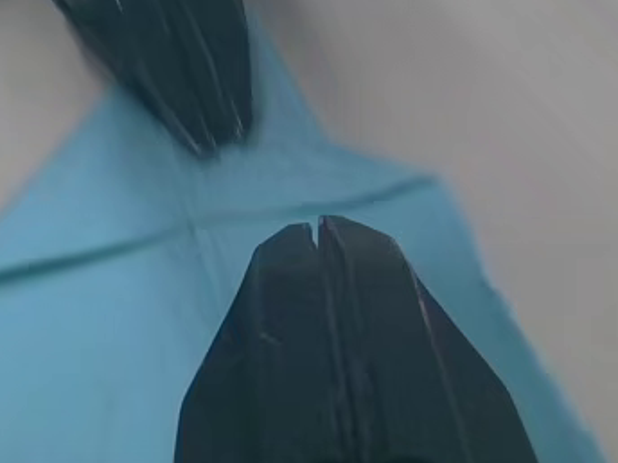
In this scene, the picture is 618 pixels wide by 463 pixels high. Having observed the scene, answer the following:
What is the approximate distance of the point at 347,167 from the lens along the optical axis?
0.124m

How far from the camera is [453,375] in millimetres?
68

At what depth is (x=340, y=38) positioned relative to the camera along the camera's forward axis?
0.469 feet

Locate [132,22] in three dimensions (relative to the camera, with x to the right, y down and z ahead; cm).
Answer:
(-2.9, -3.5, 11.2)

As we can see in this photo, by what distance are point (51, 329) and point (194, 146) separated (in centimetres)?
3.9

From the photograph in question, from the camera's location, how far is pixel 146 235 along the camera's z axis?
0.111m

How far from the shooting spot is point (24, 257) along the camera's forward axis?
107 mm

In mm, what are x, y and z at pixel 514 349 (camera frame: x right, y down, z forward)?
(29, 17, 104)

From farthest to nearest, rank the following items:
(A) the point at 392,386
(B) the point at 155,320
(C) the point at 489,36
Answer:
1. (C) the point at 489,36
2. (B) the point at 155,320
3. (A) the point at 392,386

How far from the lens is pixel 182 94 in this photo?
0.116m

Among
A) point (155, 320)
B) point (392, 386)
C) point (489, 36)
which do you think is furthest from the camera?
point (489, 36)

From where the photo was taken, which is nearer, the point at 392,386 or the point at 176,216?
the point at 392,386

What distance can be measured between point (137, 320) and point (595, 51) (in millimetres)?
108

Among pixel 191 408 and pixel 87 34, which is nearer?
pixel 191 408

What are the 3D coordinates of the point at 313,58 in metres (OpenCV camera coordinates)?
(0.001, -0.035, 0.139)

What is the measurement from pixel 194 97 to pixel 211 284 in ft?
0.105

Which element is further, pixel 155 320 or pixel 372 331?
pixel 155 320

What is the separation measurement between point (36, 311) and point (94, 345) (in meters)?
0.010

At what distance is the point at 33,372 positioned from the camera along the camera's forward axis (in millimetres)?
98

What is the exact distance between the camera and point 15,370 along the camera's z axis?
0.098 meters

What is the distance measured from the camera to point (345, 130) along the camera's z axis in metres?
0.130

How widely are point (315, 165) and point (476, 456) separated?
0.070 metres
